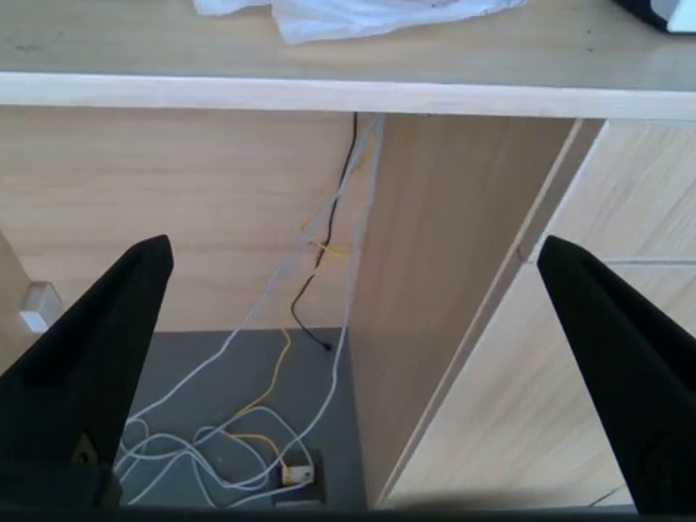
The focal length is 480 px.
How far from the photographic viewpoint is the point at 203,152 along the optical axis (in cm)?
83.0

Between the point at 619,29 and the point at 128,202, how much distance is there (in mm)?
829

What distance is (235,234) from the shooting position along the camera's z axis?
38.54 inches

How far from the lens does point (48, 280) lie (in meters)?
1.03

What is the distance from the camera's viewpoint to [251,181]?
88.6 centimetres

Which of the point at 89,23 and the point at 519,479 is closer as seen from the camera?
the point at 89,23

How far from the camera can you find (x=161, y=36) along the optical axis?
269mm

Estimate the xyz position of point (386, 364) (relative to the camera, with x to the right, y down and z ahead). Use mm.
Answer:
(63, 180, 816)

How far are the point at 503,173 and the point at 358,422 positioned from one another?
0.81m

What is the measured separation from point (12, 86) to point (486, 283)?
379 mm

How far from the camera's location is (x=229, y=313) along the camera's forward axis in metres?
1.17

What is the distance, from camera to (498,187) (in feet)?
1.37

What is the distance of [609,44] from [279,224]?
28.67 inches

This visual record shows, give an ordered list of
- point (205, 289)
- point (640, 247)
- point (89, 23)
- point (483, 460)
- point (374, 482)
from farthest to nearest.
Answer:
point (205, 289)
point (374, 482)
point (483, 460)
point (640, 247)
point (89, 23)

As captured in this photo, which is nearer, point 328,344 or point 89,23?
point 89,23

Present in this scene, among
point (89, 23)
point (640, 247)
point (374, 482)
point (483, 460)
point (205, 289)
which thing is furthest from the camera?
point (205, 289)

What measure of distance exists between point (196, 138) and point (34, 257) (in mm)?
485

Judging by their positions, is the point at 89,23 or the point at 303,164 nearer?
the point at 89,23

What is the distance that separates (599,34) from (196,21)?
0.845 feet

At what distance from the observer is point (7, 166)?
0.81m

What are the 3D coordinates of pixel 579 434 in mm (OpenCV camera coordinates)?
(324, 245, 681)

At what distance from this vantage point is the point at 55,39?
0.845 feet

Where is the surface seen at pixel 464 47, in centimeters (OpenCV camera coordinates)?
(6.9, -12.7, 28.8)
